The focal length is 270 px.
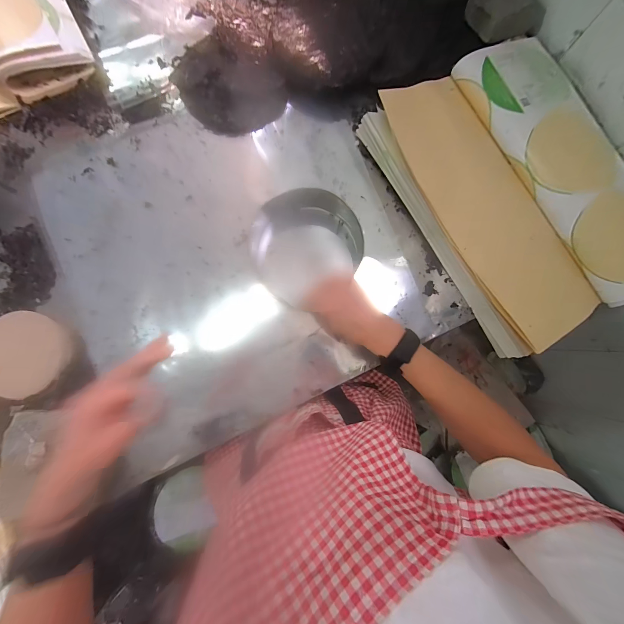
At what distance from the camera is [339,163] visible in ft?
1.631

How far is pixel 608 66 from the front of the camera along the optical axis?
0.443 metres

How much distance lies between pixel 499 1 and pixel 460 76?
0.150 m

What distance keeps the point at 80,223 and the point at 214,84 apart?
0.348 m

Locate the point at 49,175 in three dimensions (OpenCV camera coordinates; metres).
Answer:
(-0.481, -0.251, 0.488)

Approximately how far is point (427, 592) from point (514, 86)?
0.686m

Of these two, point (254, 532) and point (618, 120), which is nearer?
point (254, 532)

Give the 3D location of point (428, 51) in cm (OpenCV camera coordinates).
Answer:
(21.4, -48.0, 49.0)

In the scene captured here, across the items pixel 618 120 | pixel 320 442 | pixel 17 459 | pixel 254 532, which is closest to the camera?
pixel 254 532

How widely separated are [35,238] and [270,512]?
1.952ft

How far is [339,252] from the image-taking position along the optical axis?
481mm

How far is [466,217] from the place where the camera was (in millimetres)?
462

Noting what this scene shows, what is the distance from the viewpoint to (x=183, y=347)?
45.1 cm

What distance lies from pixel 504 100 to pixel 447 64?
0.430ft

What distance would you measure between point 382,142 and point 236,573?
58.7 centimetres

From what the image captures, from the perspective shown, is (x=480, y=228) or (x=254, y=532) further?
(x=480, y=228)

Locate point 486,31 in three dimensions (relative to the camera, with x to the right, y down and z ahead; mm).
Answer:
(319, -512, 487)

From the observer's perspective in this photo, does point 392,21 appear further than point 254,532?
Yes

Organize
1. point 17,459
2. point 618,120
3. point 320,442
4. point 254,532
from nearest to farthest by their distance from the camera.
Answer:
1. point 254,532
2. point 320,442
3. point 17,459
4. point 618,120

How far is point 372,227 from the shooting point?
476 mm

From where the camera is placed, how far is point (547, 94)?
44.4 cm

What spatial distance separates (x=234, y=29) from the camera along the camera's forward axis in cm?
48.2

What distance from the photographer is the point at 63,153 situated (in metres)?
0.497
